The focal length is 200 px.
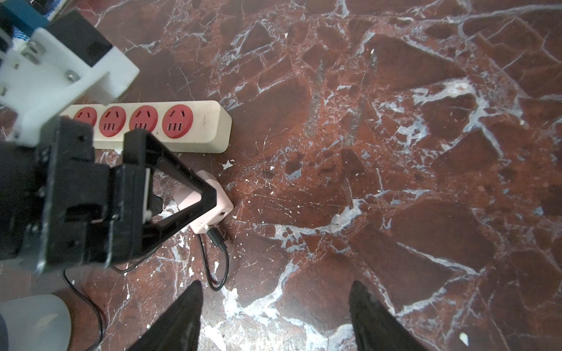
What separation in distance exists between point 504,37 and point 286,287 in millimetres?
303

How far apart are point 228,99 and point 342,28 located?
154 mm

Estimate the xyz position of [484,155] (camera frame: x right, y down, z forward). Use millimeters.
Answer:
(183, -18, 171)

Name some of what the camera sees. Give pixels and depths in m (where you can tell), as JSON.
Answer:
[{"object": "beige power strip", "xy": [206, 122], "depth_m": 0.206}, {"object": "pink plug adapter", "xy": [223, 206], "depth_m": 0.191}, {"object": "thin black cable", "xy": [227, 264]}]

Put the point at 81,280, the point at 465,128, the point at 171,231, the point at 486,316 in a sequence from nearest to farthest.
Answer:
the point at 171,231 < the point at 486,316 < the point at 465,128 < the point at 81,280

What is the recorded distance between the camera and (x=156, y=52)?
0.940ft

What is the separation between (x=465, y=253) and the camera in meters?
0.159

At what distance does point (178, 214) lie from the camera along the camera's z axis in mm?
135

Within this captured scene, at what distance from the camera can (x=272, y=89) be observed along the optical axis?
231 mm

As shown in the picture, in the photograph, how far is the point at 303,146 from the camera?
0.683ft

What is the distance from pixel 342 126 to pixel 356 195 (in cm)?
6.8

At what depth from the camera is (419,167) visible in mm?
180

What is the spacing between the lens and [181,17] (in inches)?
11.46

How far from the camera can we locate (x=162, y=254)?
216 mm

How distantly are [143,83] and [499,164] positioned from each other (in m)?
0.408

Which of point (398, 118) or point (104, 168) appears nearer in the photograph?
point (104, 168)

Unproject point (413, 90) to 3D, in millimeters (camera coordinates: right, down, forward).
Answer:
(138, -80, 196)

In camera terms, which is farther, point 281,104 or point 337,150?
point 281,104
